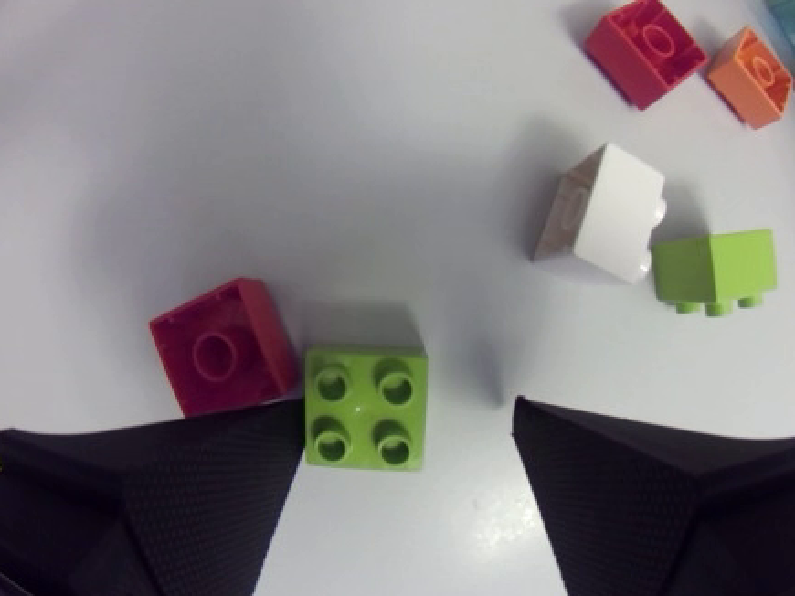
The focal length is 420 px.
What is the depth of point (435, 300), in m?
0.121
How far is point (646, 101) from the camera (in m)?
0.113
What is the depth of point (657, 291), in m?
0.124
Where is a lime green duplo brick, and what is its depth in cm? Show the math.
Pixel: (366, 383)
Edges: (307, 405), (425, 411)
Size in the image = sqrt((425 - 307)^2 + (411 - 405)^2) = 118 px
Actual size: about 3.0 cm
Depth = focal length * actual size / size in the image = 420 * 3.0 / 118 = 10.7 cm
